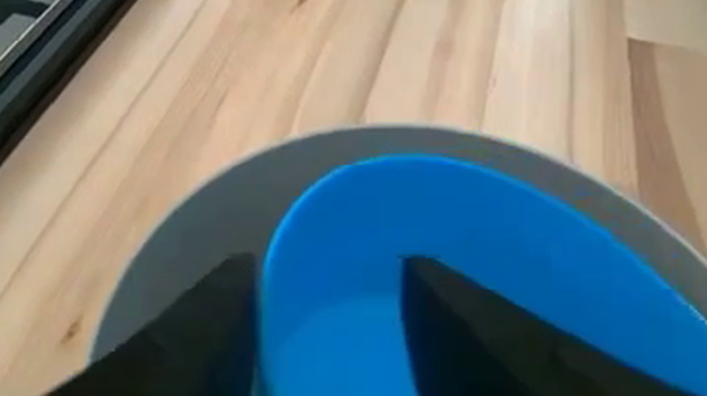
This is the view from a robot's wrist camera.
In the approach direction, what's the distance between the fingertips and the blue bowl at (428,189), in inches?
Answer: approx. 1.6 inches
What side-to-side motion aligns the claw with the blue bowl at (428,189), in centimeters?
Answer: right: 2.5 centimeters
